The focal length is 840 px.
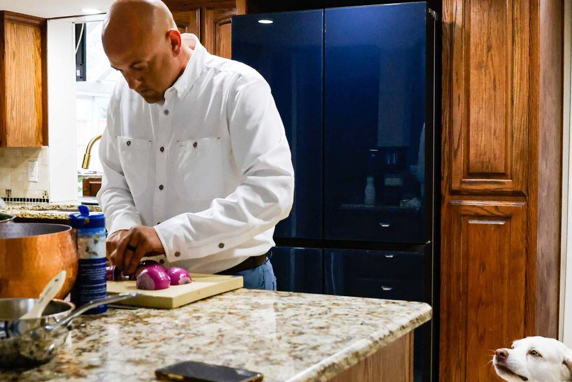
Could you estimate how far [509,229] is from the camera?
356 cm

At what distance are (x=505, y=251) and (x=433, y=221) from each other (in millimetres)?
343

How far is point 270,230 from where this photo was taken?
230cm

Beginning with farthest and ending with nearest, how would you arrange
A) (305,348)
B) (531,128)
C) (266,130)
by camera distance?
(531,128)
(266,130)
(305,348)

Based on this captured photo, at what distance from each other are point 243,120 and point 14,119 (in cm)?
363

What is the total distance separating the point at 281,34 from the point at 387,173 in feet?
2.58

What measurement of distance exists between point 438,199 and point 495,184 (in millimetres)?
268

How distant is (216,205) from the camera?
6.76ft

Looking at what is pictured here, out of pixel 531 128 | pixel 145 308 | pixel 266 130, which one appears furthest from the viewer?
pixel 531 128

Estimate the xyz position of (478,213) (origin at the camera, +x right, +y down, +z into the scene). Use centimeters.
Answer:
(84, 9, 361)

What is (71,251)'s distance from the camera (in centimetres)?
146

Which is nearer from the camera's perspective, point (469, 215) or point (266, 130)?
point (266, 130)

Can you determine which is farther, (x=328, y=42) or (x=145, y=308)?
(x=328, y=42)

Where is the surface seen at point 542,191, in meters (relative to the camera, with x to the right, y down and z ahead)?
(1.10, 0.00, 3.56)

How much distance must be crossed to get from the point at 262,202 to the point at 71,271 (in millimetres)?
711

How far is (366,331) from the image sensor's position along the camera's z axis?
53.3 inches

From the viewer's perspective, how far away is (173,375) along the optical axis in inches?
41.5

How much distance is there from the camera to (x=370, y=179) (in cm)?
364

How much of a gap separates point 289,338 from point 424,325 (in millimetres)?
2540

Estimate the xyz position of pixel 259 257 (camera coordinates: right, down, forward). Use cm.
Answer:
(-7, 19, 237)

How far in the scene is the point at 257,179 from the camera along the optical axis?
211 cm

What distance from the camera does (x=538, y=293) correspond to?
11.6 ft
